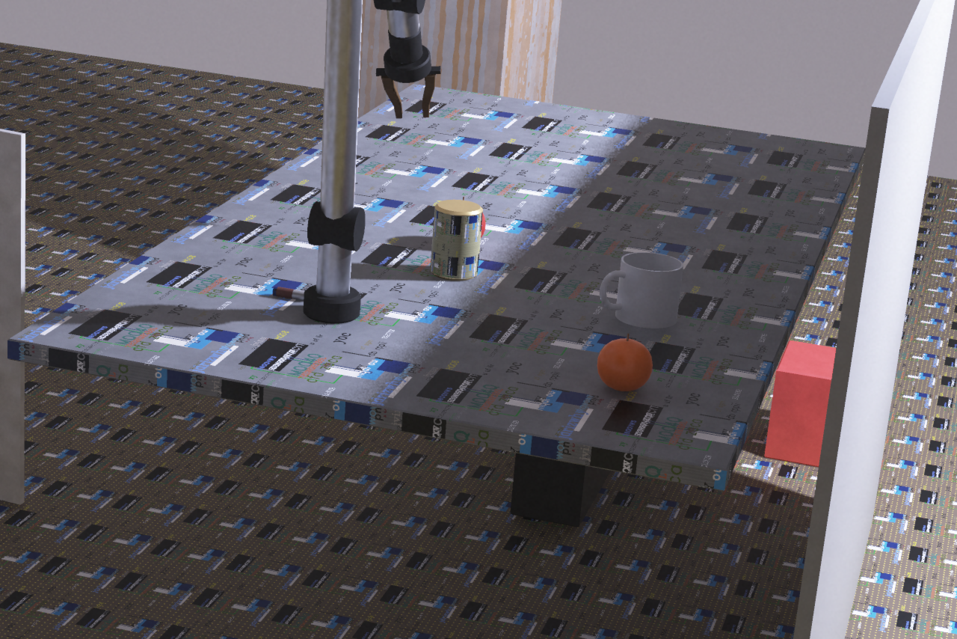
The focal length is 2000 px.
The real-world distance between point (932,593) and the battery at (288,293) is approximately 1.72 m.
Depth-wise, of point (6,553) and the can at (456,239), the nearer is the can at (456,239).
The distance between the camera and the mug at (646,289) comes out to 2.90 m.
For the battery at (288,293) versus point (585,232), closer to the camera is the battery at (288,293).
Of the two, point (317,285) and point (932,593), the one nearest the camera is point (317,285).
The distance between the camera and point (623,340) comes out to 2.66 m.
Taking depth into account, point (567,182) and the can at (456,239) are 0.66 m apart.
